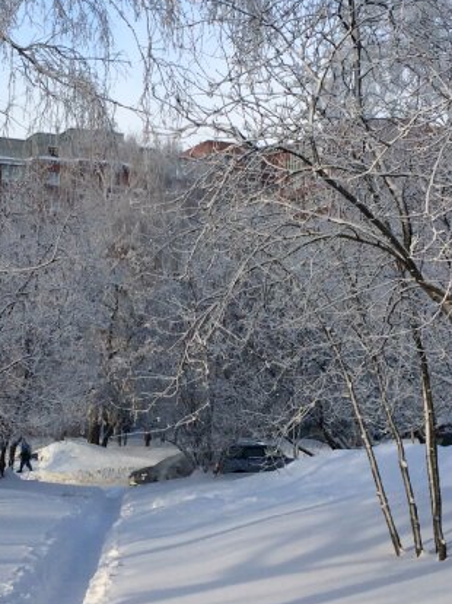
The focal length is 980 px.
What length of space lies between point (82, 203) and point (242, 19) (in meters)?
21.9

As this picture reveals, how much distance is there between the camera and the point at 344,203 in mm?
6532

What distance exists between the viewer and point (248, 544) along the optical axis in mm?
11821

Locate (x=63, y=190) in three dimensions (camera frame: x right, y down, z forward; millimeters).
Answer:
(-3967, -2726, 23481)

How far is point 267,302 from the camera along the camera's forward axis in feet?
26.5

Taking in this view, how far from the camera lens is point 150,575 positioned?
423 inches

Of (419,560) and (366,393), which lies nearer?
(419,560)

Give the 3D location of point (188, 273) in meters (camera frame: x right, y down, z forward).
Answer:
(-0.27, -0.20, 6.98)

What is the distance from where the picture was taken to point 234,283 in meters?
5.55

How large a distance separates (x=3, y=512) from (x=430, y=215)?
13240 mm

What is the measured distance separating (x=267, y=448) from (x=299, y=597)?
18073 mm

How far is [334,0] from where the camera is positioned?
18.8 feet

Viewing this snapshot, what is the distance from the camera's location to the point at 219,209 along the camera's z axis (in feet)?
21.1

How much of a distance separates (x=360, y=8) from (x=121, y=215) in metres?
18.8

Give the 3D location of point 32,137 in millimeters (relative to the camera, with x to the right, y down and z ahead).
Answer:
(-1572, -1337, 7800)

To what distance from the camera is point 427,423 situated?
380 inches

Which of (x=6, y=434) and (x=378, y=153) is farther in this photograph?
(x=6, y=434)

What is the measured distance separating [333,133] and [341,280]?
321 cm

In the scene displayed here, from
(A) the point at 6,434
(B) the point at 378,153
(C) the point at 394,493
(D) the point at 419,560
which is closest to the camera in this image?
(B) the point at 378,153

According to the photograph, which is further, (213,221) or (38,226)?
(38,226)

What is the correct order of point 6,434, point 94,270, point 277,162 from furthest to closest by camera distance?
point 94,270
point 6,434
point 277,162

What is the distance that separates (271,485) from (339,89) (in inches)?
662

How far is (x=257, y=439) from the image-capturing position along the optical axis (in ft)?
89.4
